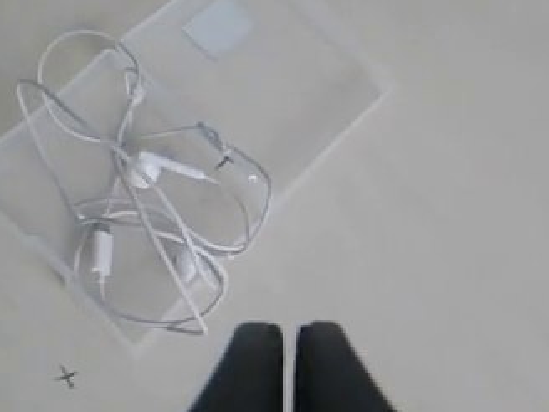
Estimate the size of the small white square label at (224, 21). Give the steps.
True size: about 3.2 cm
Edges: (199, 47), (241, 5)
Size in pixels = sqrt((241 - 199)^2 + (47 - 5)^2) = 59 px
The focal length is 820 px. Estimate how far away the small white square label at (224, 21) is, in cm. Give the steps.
Depth = focal length * true size / size in pixels = 820 * 3.2 / 59 = 44.5 cm
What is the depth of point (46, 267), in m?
0.371
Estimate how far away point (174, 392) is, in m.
0.364
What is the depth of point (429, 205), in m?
0.418
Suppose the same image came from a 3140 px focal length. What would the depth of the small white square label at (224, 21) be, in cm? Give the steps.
Depth = focal length * true size / size in pixels = 3140 * 3.2 / 59 = 170.3 cm
